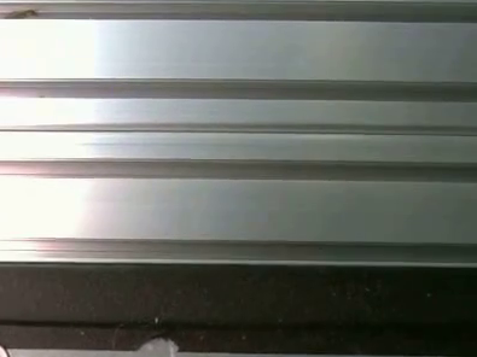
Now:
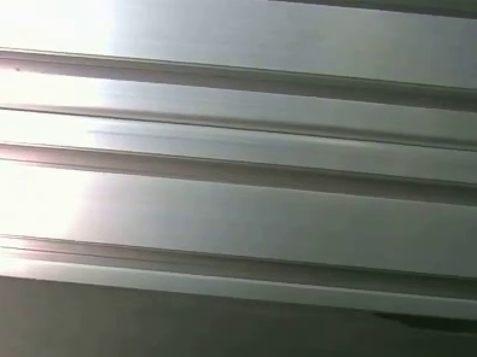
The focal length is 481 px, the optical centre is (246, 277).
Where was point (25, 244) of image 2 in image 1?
[61, 244]
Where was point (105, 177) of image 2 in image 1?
[127, 181]
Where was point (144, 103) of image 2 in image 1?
[157, 114]
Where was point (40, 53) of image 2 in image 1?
[64, 78]
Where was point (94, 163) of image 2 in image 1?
[117, 170]
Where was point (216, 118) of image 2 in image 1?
[220, 124]
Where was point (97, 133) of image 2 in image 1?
[117, 143]
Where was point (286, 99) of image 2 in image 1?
[280, 103]
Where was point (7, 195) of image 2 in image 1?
[43, 203]
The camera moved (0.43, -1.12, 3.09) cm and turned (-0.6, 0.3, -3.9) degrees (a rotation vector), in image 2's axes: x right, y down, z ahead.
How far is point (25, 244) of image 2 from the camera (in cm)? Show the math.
Same point in image 1: (61, 244)
Lens distortion: small
Corrected for the turn = (61, 244) rotated by (0.6, -0.3, 3.9) degrees = (61, 226)
Shift in x = 61 - 25 = 36 px
Pixels from centre = 61 - 246 = -185 px
Depth = (focal length * move right - pixels from centre * move ahead) / shift = (481 * 0.43 - (-185) * 3.09) / 36 = (206.83 - (-571.65)) / 36 = 778.48 / 36 = 21.6 cm
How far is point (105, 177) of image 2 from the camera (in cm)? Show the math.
Same point in image 1: (127, 181)
Lens distortion: small
Corrected for the turn = (127, 181) rotated by (0.6, -0.3, 3.9) degrees = (131, 168)
Shift in x = 131 - 105 = 26 px
Pixels from centre = 131 - 246 = -115 px
Depth = (focal length * move right - pixels from centre * move ahead) / shift = (481 * 0.43 - (-115) * 3.09) / 26 = (206.83 - (-355.35)) / 26 = 562.18 / 26 = 21.6 cm
